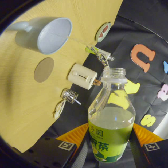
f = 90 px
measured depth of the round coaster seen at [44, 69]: 32.5 cm
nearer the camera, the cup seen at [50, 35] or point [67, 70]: the cup seen at [50, 35]
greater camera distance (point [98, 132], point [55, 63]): point [55, 63]
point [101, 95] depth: 10.5 cm
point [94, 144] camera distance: 10.0 cm
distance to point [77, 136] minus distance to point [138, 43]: -60.8 cm
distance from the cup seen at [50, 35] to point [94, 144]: 32.0 cm
